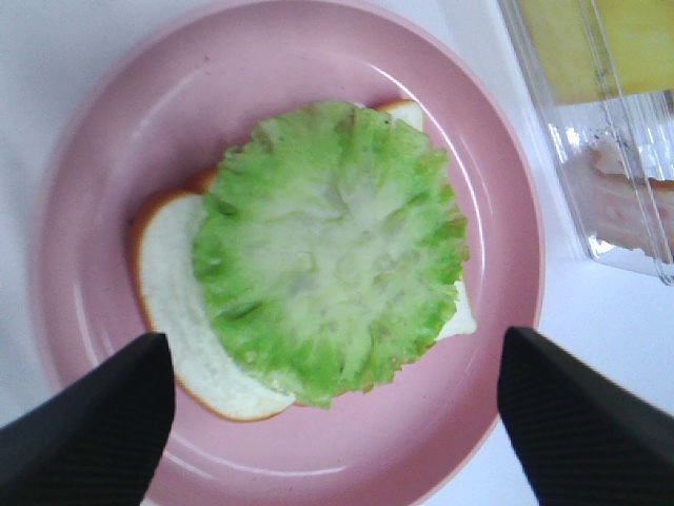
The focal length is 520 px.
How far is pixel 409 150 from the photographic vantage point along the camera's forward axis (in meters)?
0.21

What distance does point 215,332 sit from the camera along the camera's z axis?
7.30 inches

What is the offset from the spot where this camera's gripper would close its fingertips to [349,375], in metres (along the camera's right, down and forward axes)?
(0.006, 0.027, 0.088)

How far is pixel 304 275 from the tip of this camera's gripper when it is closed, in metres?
0.08

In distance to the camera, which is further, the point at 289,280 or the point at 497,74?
the point at 497,74

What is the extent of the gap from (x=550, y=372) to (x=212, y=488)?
0.15 meters

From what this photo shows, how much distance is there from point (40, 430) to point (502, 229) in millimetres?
213

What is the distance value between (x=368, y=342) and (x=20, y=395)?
0.419 ft

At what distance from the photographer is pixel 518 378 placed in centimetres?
11.0

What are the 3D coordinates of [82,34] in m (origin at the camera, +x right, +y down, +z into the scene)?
(-0.089, -0.069, 0.185)

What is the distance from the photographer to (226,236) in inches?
7.15

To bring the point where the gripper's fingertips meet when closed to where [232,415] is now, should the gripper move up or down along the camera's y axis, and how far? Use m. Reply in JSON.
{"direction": "down", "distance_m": 0.037}

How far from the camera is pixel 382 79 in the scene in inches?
8.62

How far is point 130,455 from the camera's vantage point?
97mm

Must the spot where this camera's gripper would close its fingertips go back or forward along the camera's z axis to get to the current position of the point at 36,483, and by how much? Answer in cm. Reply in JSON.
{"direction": "back", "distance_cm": 5.4}

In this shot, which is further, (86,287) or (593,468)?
(86,287)

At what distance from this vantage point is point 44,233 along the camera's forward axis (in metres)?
0.16

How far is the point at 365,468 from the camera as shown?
0.764ft

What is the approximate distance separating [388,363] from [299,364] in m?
0.04

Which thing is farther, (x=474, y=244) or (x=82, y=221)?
(x=474, y=244)

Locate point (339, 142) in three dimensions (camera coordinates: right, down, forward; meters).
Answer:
(0.002, -0.033, 0.198)

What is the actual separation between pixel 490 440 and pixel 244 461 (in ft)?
0.45

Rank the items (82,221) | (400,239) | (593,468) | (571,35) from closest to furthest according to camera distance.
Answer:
1. (593,468)
2. (82,221)
3. (400,239)
4. (571,35)

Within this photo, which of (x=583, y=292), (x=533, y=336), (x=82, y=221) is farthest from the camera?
(x=583, y=292)

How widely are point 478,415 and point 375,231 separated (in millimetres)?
105

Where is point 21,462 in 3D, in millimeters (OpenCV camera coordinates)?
(-41, 31, 69)

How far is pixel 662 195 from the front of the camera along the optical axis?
0.784 ft
